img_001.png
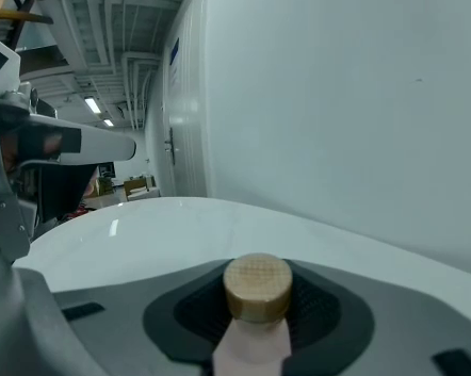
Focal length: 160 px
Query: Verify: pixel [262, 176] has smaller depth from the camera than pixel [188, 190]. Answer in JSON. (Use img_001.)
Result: {"result": true}
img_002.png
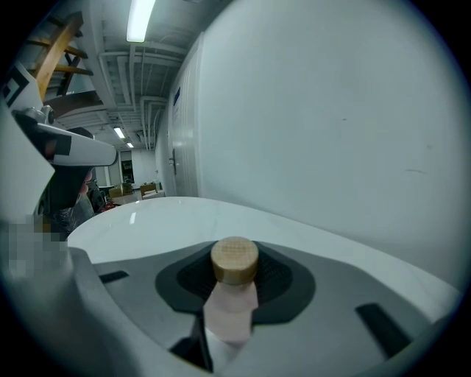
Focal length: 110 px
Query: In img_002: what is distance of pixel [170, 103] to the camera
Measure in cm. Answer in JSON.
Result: {"result_cm": 98.8}
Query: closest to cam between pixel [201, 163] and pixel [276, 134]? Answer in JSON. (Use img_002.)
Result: {"result": "pixel [276, 134]"}
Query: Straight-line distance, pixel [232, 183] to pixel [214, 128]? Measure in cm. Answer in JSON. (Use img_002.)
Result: {"result_cm": 27.3}
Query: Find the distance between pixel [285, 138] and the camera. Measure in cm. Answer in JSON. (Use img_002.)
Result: {"result_cm": 25.2}
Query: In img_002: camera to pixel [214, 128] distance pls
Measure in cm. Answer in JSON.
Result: {"result_cm": 47.7}
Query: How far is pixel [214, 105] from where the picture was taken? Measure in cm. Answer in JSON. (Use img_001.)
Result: {"result_cm": 57.3}
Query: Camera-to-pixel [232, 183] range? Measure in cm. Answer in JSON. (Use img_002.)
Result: {"result_cm": 44.5}
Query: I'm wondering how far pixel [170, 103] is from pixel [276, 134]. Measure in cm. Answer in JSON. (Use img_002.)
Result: {"result_cm": 139.3}
